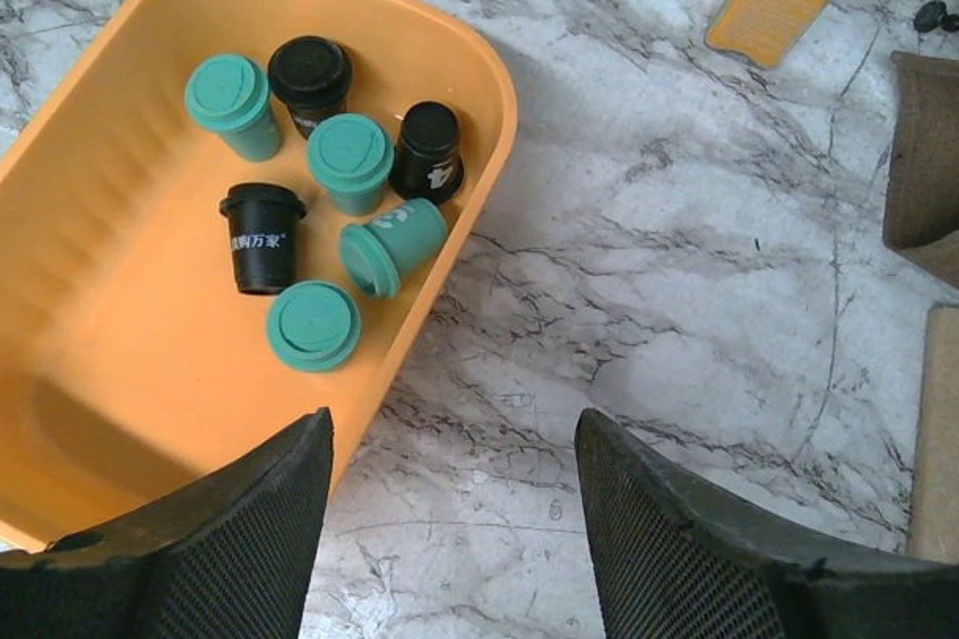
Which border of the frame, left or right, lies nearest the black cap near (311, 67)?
Left
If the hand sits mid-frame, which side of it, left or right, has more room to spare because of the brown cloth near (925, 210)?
Left
